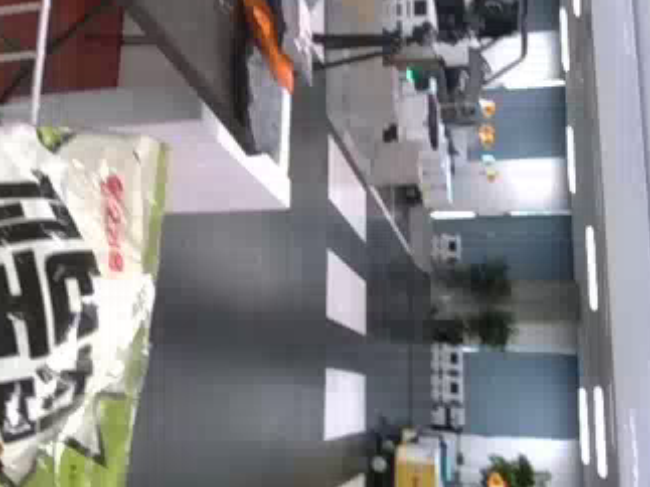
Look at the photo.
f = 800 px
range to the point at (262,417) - 425.2 centimeters.
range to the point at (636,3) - 31.4 centimeters.
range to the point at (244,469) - 401.2 centimeters.
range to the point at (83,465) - 30.9 centimeters.
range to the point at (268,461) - 436.7 centimeters.
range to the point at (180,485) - 326.3 centimeters.
